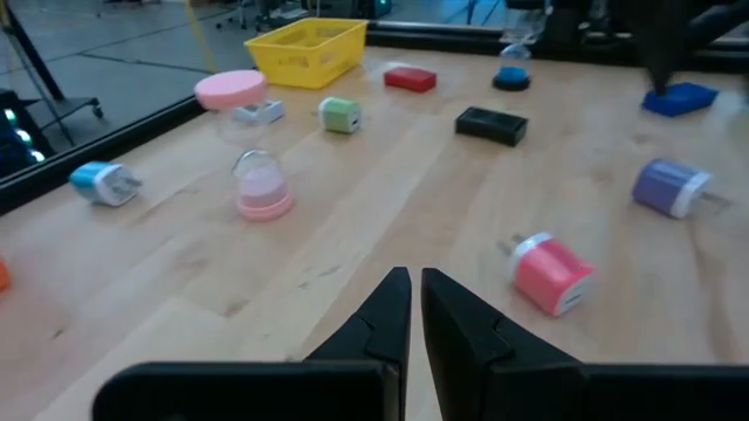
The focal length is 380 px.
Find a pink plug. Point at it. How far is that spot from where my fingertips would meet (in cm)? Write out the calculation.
Where the fingertips would meet: at (412, 281), depth ≈ 11.0 cm
Pink plug: at (550, 274), depth ≈ 19.4 cm
Ahead = object depth - fingertip depth = 19.4 - 11.0 = 8.4 cm
Right of the fingertips ≈ 7.9 cm
Down from the fingertips ≈ 1.1 cm
Total distance = √(ahead² + right² + down²) = √(8.4² + 7.9² + 1.1²) = 11.6 cm
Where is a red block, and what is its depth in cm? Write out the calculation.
Pixel: (417, 80)
Edge pixels: (385, 72), (435, 84)
Size in the image = √((435 - 385)² + (84 - 72)²) = 51 px
True size ≈ 6.5 cm
Distance = focal length × true size / size in the image = 380 × 6.5 / 51 = 48.4 cm
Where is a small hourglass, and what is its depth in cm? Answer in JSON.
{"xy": [229, 92], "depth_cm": 22.6}
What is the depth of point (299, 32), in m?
0.574
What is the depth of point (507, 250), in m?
0.245
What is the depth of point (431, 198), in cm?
29.5
